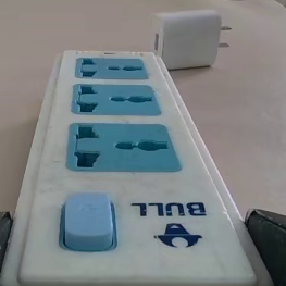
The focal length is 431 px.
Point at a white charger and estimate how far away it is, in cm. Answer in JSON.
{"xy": [190, 39], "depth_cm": 30.3}
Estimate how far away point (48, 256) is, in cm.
9.0
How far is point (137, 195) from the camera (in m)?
0.11
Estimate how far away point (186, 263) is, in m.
0.09
